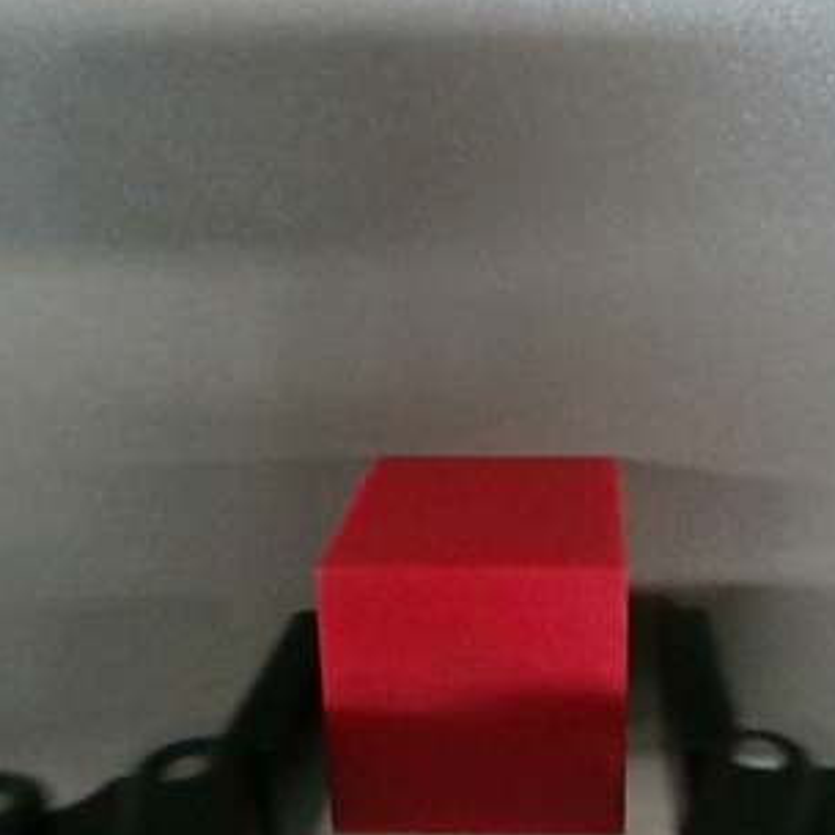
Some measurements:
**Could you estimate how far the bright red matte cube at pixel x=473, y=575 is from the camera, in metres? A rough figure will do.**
~0.12 m

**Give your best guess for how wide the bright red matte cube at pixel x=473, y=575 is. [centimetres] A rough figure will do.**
~3 cm

